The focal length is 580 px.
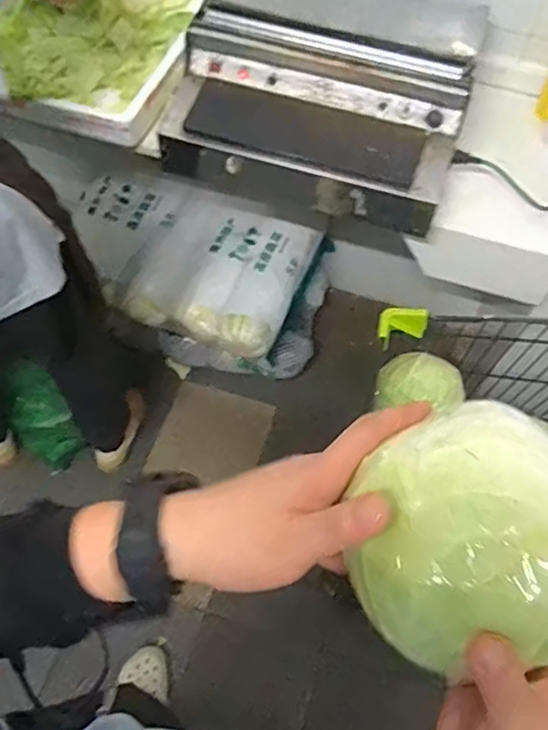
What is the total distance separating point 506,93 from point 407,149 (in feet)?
1.262

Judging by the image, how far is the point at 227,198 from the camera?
158.7 centimetres

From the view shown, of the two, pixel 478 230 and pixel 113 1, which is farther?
pixel 113 1

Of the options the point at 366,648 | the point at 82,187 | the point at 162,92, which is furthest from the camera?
the point at 82,187

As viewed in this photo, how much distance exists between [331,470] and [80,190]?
1.489m

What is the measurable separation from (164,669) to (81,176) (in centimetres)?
124.9

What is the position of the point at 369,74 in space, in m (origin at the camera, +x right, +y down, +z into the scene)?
(0.162, -0.487, 0.980)

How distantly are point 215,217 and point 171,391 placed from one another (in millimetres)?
517

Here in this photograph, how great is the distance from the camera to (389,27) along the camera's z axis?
1.115 metres

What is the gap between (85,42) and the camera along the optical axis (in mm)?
1172

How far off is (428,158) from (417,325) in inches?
10.85

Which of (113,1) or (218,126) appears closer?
(218,126)

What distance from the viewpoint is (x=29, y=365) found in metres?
1.430

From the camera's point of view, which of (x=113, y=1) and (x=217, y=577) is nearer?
(x=217, y=577)

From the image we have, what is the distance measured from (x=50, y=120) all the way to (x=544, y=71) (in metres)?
1.001

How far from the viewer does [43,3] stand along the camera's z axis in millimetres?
1225

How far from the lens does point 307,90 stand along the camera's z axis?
1014mm

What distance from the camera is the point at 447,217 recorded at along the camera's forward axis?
3.191 feet

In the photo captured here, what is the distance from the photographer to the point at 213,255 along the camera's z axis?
1481 mm

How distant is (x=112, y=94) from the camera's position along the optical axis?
1.130m

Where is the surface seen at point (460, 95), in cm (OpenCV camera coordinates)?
(30.9, -44.3, 95.5)

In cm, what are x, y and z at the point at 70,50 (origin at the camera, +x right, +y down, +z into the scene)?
(-40.0, -61.8, 117.5)

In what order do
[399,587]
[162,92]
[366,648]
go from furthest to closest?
[366,648] → [162,92] → [399,587]
